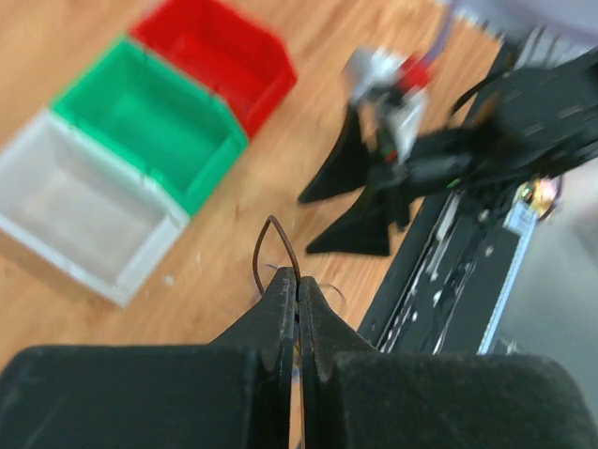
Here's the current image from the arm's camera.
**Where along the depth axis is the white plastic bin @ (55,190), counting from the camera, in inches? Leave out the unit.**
18.5

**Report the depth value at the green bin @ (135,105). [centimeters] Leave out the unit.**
51.9

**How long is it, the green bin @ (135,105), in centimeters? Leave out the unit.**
18.2

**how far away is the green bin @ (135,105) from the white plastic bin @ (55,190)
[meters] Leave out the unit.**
0.144

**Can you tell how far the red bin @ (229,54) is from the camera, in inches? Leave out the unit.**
21.9

